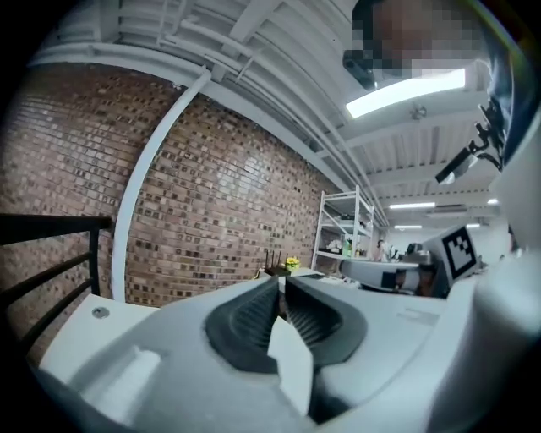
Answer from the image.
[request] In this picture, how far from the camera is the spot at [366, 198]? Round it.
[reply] 359 centimeters or so.
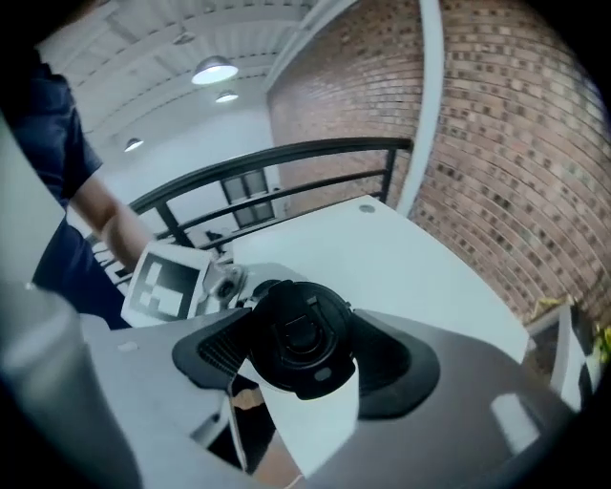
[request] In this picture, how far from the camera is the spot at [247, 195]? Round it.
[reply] 334 centimeters or so.
